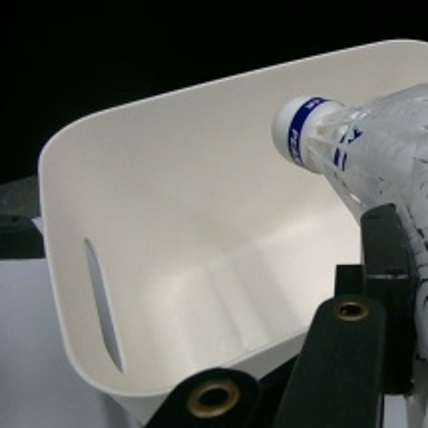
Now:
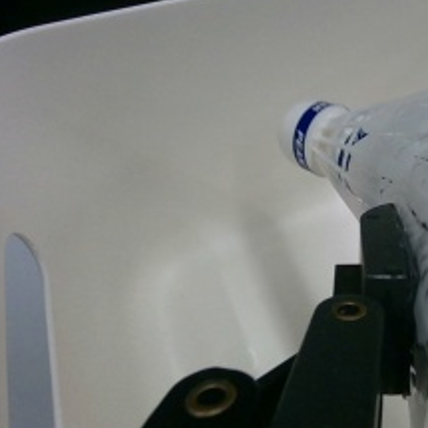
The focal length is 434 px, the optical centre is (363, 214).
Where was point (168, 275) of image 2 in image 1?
[175, 284]
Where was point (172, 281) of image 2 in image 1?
[178, 288]
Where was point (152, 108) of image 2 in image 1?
[166, 157]
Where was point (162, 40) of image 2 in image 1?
[173, 113]
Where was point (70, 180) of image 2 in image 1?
[112, 208]
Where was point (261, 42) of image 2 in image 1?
[237, 110]
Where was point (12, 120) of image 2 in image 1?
[82, 167]
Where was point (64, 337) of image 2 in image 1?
[115, 306]
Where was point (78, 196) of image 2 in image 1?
[116, 219]
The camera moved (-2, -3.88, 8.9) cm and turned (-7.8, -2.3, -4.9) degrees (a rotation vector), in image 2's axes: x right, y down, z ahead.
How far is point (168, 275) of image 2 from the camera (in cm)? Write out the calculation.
Match in image 1: (175, 284)
Lens distortion: small
Without the rotation = (175, 284) rotated by (7.8, 2.3, 4.9) degrees = (194, 209)
Disparity in y = 209 − 275 = -66 px
Pixels from centre = 209 − 214 = -5 px
Depth = (focal length × move down − pixels from centre × move ahead) / disparity = (434 × (-3.88) − (-5) × 8.9) / (-66) = (-1683.92 − (-44.5)) / (-66) = -1639.42 / (-66) = 24.8 cm
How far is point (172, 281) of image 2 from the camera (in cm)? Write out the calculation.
Match in image 1: (178, 288)
Lens distortion: small
Without the rotation = (178, 288) rotated by (7.8, 2.3, 4.9) degrees = (197, 213)
Disparity in y = 213 − 281 = -68 px
Pixels from centre = 213 − 214 = -1 px
Depth = (focal length × move down − pixels from centre × move ahead) / disparity = (434 × (-3.88) − (-1) × 8.9) / (-68) = (-1683.92 − (-8.9)) / (-68) = -1675.02 / (-68) = 24.6 cm
